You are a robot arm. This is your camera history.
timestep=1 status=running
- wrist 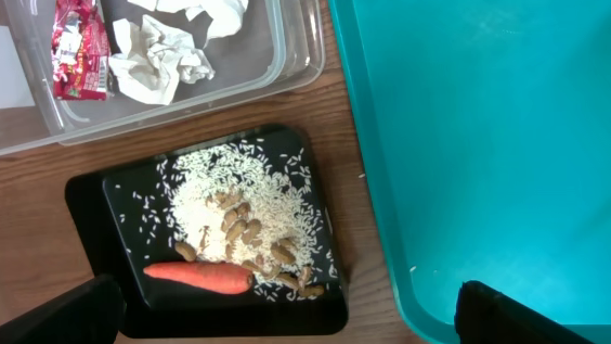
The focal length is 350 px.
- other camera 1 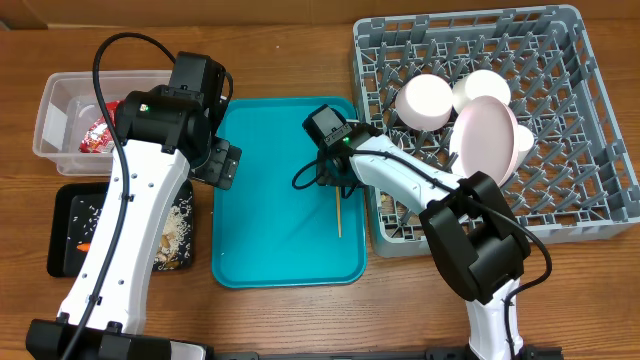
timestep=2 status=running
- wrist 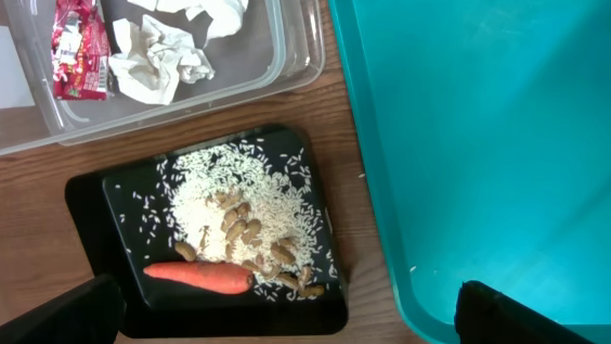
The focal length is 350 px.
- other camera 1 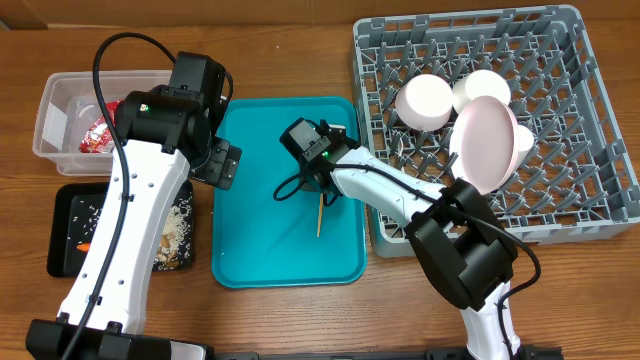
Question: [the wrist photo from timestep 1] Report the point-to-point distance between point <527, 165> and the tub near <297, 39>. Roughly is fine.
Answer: Looks like 20 cm.

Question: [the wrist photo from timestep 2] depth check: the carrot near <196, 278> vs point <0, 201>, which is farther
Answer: Point <0, 201> is farther.

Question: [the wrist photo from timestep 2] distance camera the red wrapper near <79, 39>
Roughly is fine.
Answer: It's about 32 cm away.

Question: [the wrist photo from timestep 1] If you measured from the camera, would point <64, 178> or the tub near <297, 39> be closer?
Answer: That's the tub near <297, 39>.

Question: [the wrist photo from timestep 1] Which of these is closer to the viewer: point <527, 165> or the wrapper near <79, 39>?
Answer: Point <527, 165> is nearer.

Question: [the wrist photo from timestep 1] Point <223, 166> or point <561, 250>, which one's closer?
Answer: Point <561, 250>.

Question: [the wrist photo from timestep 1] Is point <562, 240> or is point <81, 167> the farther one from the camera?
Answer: The farther one is point <81, 167>.

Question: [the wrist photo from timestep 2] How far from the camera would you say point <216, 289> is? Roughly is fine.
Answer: It's 35 cm away.

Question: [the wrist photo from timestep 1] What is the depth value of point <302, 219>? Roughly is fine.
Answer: Estimated at 32 cm.

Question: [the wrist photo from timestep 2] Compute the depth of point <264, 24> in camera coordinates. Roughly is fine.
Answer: The depth is 29 cm.

